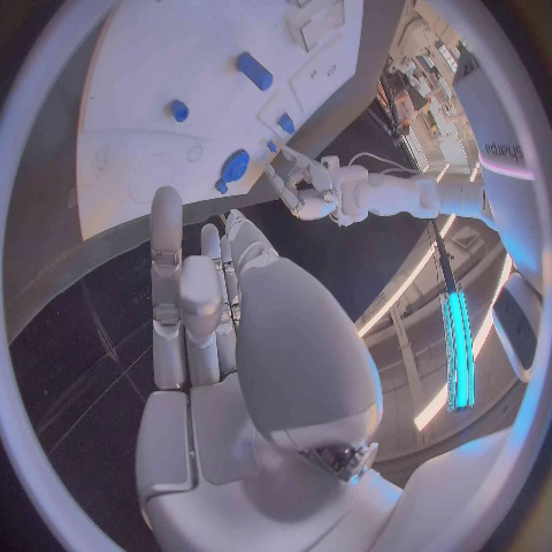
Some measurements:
lens-to-pixel [400, 358] distance:
76.0 inches.
pixel [270, 213] z distance from camera:
43.0 inches.
pixel [286, 223]/pixel [376, 350] farther from lens:
Pixel [376, 350].
dist pixel [349, 278] to pixel [358, 237]:
10.3 inches.
d(pixel [400, 358], pixel [376, 350]):
20.9 inches.
